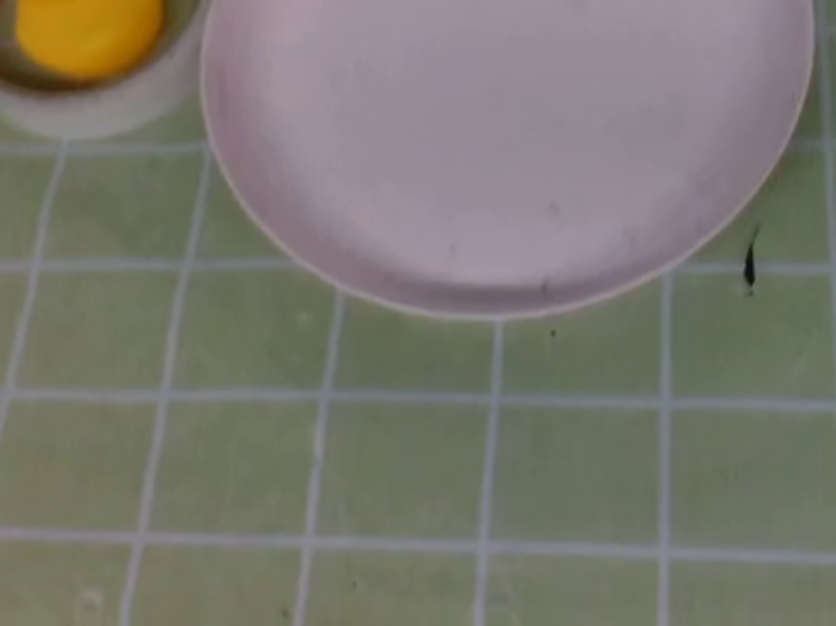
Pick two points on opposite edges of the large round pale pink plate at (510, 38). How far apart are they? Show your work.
Physical span ≈ 19.1 cm
Opposite edges: (204, 51), (812, 51)
Span in pixels = 812 - 204 = 608 px
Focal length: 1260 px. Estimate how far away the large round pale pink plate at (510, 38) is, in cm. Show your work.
Depth = focal length * physical span / span in pixels = 1260 * 19.1 / 608 = 39.6 cm
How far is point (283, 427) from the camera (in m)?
0.36
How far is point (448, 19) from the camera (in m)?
0.41
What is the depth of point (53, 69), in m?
0.41
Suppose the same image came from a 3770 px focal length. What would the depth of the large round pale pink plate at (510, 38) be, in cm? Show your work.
Depth = focal length * physical span / span in pixels = 3770 * 19.1 / 608 = 118.4 cm
